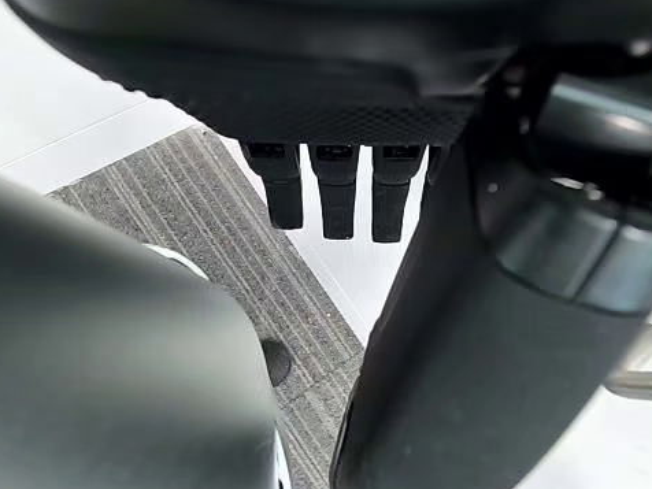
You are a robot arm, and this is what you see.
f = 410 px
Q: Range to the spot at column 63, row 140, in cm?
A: ~51.8 centimeters
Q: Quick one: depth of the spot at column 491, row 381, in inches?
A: ~1.8 inches
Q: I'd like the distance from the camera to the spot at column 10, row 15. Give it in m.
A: ~0.350 meters
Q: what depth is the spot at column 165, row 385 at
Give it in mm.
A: ~74 millimeters
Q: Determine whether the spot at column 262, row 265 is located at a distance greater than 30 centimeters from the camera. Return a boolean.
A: true
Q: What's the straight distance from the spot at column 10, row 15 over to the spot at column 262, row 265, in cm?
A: ~37.4 centimeters
